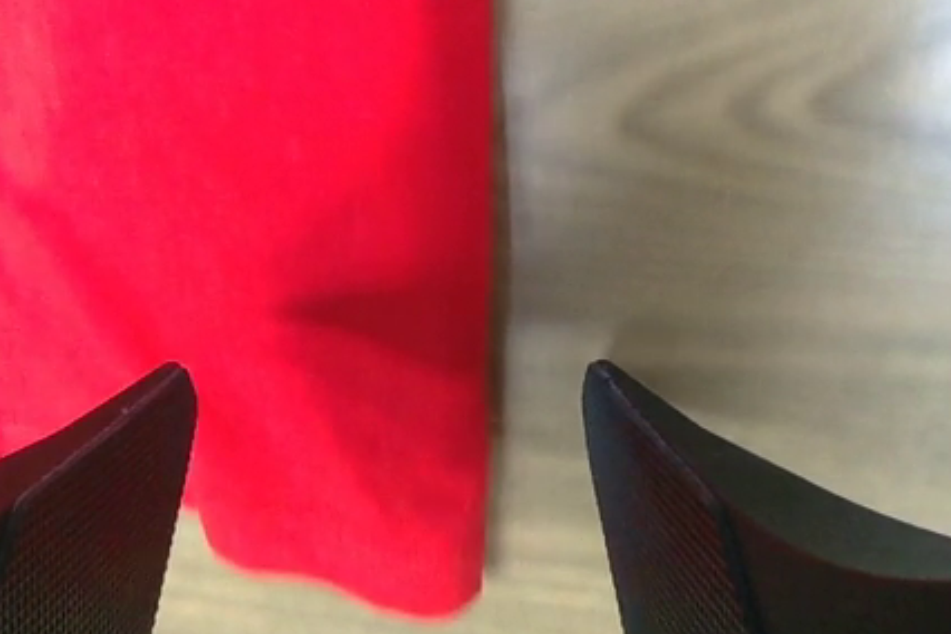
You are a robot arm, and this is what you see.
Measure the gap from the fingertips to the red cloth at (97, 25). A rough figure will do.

78 mm

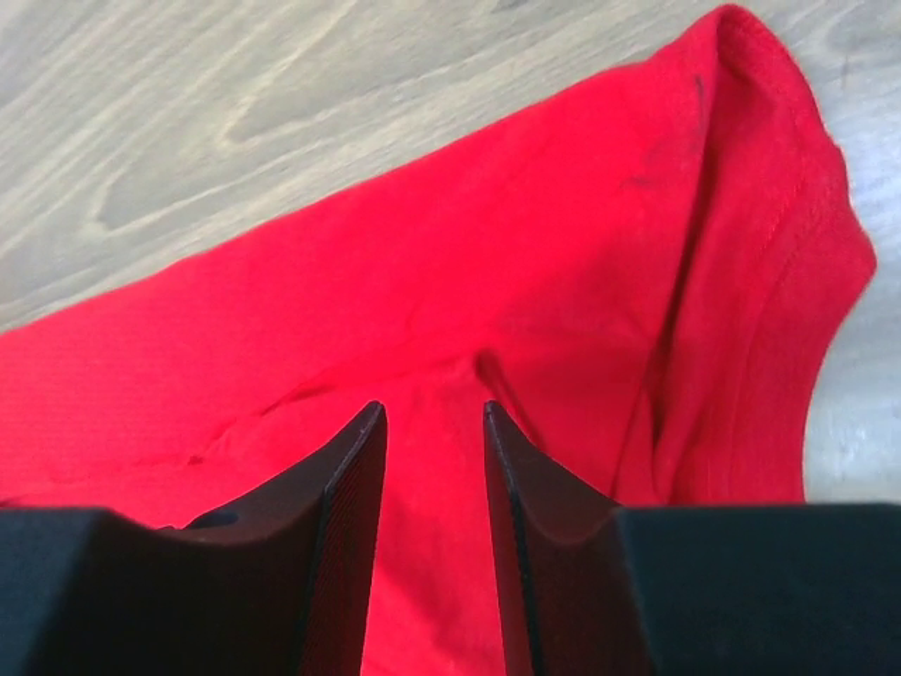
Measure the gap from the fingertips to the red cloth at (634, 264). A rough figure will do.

76 mm

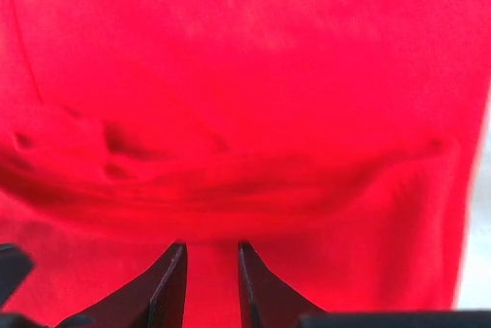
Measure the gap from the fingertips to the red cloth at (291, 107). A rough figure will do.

65 mm

